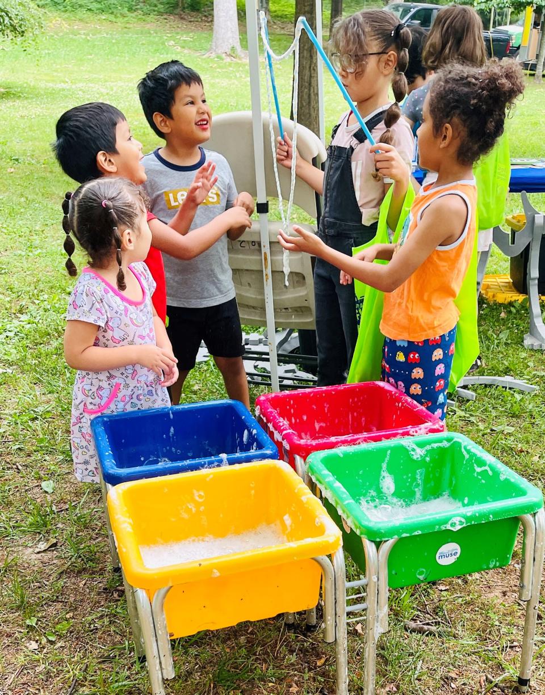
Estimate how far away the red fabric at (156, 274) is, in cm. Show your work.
Edge pixels: (147, 213), (165, 323)
True size ≈ 39.1 cm
Apparent size = √((165 - 147)² + (323 - 213)²) = 111 px
Focal length ≈ 720 px
Depth = focal length · true size / apparent size = 720 · 39.1 / 111 = 253.6 cm
